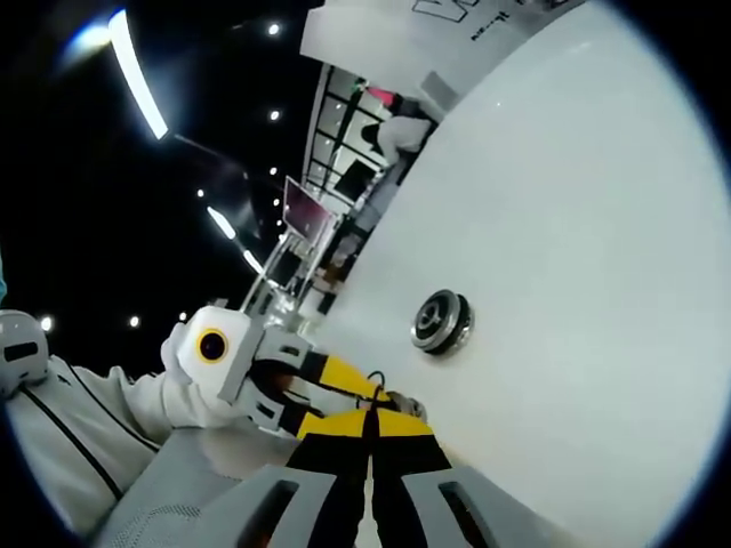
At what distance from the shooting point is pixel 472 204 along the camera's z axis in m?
0.217

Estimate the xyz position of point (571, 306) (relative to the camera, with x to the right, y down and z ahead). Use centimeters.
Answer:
(8.9, 0.6, 7.7)

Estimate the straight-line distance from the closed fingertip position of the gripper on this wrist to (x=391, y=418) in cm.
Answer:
3.5

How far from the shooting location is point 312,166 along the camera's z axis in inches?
186.36

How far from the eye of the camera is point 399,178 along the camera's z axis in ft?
6.838

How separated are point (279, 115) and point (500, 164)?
12.722 feet

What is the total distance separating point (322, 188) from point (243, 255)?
2379mm

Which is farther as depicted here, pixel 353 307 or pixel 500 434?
pixel 353 307

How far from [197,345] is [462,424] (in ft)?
0.611

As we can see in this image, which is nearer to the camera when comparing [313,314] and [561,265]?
[561,265]

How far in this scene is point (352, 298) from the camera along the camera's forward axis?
0.485 metres

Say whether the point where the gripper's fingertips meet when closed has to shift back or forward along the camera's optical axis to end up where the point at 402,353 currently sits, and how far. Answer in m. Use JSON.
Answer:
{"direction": "forward", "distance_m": 0.067}

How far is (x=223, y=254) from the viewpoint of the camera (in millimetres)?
3921

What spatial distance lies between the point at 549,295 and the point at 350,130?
441.8cm

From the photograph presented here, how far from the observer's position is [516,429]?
0.237 ft

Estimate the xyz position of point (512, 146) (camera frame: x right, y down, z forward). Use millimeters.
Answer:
(154, -155, 189)

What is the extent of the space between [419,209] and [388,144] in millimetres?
1752

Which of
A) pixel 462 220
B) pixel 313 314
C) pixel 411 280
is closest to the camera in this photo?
pixel 462 220

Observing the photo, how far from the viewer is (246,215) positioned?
856mm

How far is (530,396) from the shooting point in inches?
2.99

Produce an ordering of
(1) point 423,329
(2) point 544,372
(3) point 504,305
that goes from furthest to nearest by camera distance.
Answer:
(1) point 423,329, (3) point 504,305, (2) point 544,372

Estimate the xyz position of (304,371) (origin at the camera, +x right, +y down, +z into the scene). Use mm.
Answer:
(-45, 56, 158)

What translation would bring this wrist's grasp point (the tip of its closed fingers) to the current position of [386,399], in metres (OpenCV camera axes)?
(0.007, 0.001, 0.006)

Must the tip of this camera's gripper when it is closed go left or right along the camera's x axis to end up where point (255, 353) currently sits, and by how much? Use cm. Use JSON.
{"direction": "left", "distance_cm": 10.1}

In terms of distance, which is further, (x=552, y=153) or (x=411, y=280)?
(x=411, y=280)

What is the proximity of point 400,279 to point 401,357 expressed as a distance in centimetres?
12.5

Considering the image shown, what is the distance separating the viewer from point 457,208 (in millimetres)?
247
